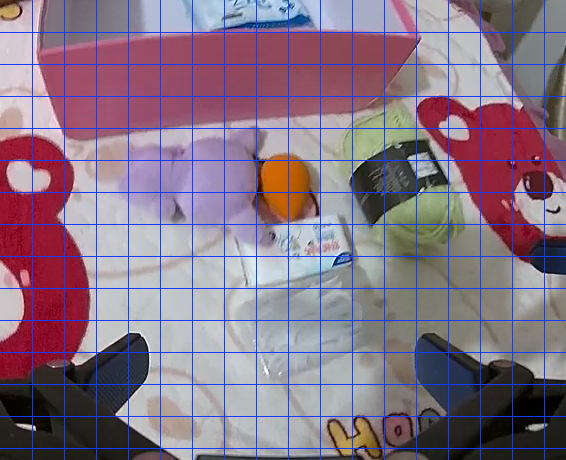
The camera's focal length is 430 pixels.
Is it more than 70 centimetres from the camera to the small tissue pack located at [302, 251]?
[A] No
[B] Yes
A
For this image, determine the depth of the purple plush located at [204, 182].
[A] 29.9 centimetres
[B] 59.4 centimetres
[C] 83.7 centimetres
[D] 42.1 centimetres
A
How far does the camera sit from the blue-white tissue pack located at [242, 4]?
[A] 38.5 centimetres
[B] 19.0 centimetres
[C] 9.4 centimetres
A
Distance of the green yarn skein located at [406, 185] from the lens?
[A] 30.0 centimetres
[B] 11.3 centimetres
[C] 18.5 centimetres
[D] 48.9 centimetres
A
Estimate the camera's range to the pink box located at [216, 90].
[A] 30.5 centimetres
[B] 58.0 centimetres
A
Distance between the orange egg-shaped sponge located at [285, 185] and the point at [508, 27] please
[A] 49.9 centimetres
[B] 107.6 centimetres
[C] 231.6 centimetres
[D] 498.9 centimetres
A
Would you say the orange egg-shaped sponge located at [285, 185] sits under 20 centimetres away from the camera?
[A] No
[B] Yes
A
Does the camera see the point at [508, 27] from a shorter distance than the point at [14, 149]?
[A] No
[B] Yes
A
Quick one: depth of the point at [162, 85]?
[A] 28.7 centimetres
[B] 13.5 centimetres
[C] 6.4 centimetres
A
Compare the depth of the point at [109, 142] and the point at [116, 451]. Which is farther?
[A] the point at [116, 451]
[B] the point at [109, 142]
B
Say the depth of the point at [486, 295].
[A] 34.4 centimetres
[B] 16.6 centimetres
A
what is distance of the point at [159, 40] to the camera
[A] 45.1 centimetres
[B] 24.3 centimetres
B
